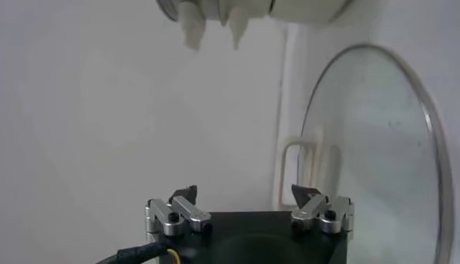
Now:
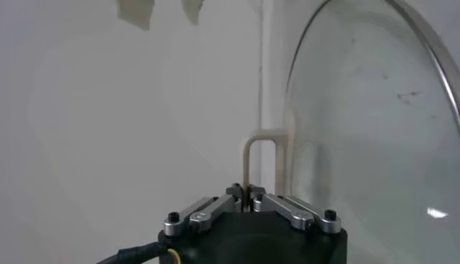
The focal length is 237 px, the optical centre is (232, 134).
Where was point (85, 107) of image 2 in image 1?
[123, 105]
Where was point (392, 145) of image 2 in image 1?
[385, 155]
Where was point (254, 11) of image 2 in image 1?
[280, 31]
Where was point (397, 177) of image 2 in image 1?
[387, 177]
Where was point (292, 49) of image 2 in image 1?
[313, 72]
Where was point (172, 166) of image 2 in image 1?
[193, 163]
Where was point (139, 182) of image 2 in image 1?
[163, 176]
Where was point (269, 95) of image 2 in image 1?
[288, 107]
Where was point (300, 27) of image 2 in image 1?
[322, 55]
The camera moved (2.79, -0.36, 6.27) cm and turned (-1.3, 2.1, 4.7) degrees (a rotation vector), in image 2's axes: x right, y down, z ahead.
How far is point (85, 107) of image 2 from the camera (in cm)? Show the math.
Same point in image 1: (123, 105)
Lens distortion: small
Without the rotation = (123, 105) rotated by (1.3, -2.1, -4.7) degrees = (110, 109)
Disparity in x = 110 - 85 = 25 px
Pixels from centre = 110 - 232 = -122 px
Depth = (focal length × move right - pixels from centre × move ahead) / disparity = (237 × 2.79 - (-122) × 6.27) / 25 = (661.23 - (-764.94)) / 25 = 1426.17 / 25 = 57.0 cm
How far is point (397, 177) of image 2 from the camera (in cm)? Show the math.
Same point in image 1: (387, 177)
Lens distortion: small
Without the rotation = (387, 177) rotated by (1.3, -2.1, -4.7) degrees = (377, 158)
Disparity in x = 377 - 397 = -20 px
Pixels from centre = 377 - 232 = 145 px
Depth = (focal length × move right - pixels from centre × move ahead) / disparity = (237 × 2.79 - 145 × 6.27) / (-20) = (661.23 - 909.15) / (-20) = -247.92 / (-20) = 12.4 cm
